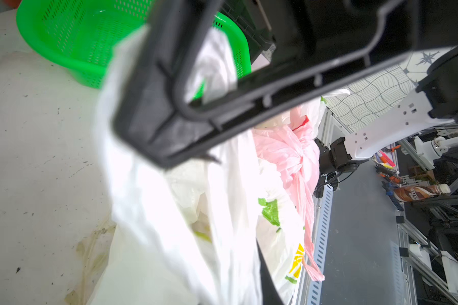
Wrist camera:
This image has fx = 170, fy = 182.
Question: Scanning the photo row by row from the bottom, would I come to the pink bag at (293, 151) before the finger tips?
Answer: no

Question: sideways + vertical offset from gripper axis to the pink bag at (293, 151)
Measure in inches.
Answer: right: 3.1 inches, then down: 1.2 inches

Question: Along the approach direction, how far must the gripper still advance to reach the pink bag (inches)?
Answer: 6.5 inches

